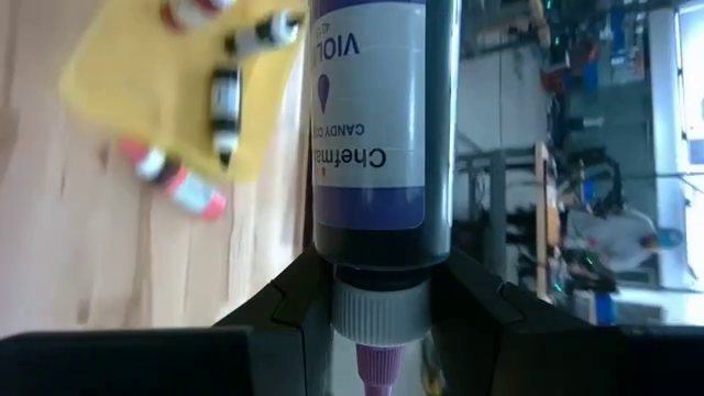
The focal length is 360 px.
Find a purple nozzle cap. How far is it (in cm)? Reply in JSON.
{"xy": [377, 359], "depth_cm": 8.5}
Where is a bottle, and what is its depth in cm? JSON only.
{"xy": [162, 171], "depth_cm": 34.7}
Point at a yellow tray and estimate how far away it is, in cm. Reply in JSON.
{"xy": [135, 78], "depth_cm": 35.6}
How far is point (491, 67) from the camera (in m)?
4.330
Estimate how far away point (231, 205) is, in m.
0.444
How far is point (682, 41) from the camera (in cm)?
400.5
